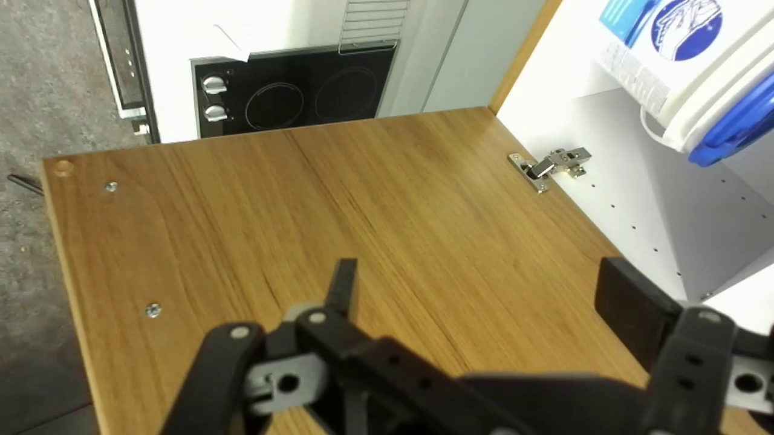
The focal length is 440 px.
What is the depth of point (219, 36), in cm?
89.3
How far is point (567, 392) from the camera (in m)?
0.091
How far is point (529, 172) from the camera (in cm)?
50.5
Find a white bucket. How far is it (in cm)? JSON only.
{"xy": [677, 67], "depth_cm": 41.4}
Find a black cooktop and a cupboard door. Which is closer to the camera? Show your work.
Black cooktop: at (290, 90), depth ≈ 111.0 cm
Cupboard door: at (363, 206), depth ≈ 38.5 cm
Compare the depths: 38.5 < 111.0
Closer: cupboard door
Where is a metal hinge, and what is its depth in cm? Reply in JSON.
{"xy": [535, 169], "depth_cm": 50.6}
